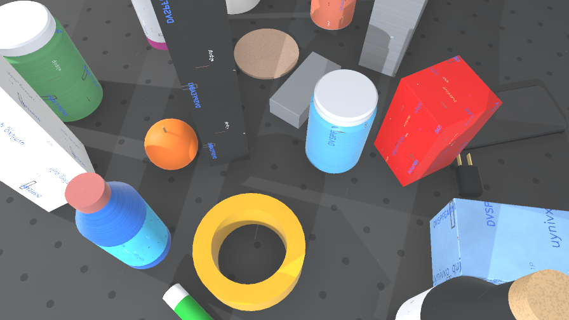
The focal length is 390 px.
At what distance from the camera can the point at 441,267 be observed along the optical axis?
398mm

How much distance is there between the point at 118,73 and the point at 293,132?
0.27 m

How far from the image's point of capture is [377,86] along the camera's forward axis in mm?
541

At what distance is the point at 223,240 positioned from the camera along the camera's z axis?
0.43 m

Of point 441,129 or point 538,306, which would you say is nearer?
point 538,306

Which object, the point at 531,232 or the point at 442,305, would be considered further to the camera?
the point at 531,232

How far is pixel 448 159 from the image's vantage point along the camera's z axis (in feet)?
1.49

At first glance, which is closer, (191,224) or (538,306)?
(538,306)

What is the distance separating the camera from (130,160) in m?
0.48

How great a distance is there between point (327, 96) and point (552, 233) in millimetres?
252

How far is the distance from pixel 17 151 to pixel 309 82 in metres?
0.33

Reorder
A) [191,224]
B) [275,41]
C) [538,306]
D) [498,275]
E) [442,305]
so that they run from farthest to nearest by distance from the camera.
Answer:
[275,41] → [191,224] → [498,275] → [442,305] → [538,306]

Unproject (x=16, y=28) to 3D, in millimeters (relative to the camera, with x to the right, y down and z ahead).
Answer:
(-279, -137, 401)

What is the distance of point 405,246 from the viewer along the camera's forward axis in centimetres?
43.5

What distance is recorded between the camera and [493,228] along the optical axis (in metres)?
0.37

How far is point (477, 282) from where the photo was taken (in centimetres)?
25.8

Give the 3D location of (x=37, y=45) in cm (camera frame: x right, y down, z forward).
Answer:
(-25.7, -11.9, 40.1)

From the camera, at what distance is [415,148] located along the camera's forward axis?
410 millimetres

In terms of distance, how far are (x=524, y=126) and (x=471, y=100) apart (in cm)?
18.8

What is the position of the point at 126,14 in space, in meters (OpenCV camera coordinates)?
(-0.248, -0.228, 0.604)

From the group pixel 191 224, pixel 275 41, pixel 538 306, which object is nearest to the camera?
pixel 538 306

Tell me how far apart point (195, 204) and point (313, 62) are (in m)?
0.24

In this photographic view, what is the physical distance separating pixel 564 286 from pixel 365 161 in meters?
0.30
